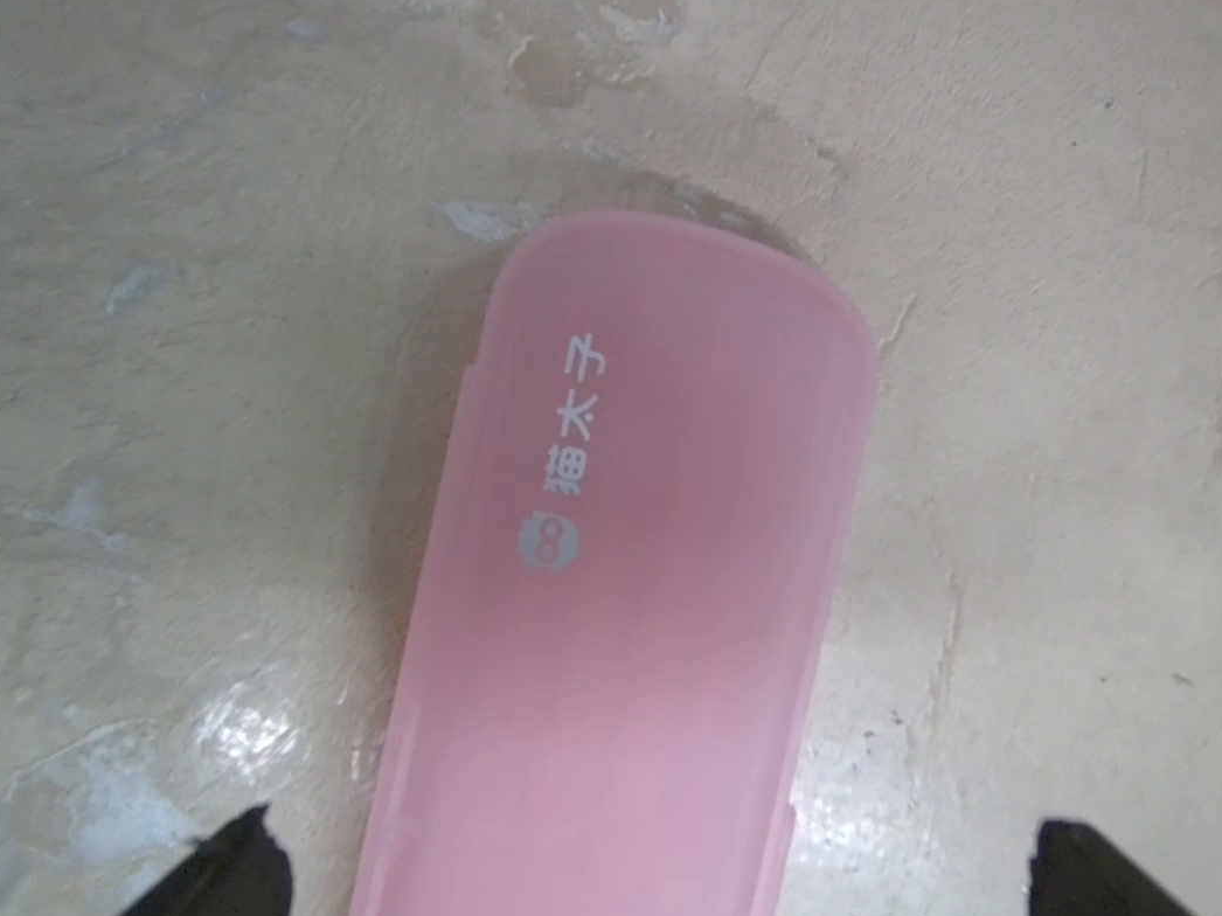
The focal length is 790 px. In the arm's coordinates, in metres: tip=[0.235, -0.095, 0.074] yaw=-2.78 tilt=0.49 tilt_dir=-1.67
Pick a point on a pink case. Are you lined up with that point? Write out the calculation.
Pink case: pixel (581, 823)
Spot straight below the gripper: (615, 715)
Offset right in the image ≈ -0.007 m
Offset up in the image ≈ -0.018 m
Image right, in the arm's axes = (cos(yaw), sin(yaw)) = (cos(-2.78), sin(-2.78)) = (-0.935, -0.354)
Image up, in the arm's axes = (-sin(yaw), cos(yaw)) = (0.354, -0.935)
Move = offset right × image right + offset up × image up = -0.007 × (-0.935, -0.354) + (-0.018) × (0.354, -0.935) = (0.000, 0.019) m
New position = tip + move = (0.235, -0.095) + (0.000, 0.019) = (0.235, -0.076) m
Length of the move = √(0.000² + 0.019²) = 0.019 m
Lined up (within 0.02 m)? 0.019 < 0.02, so yes
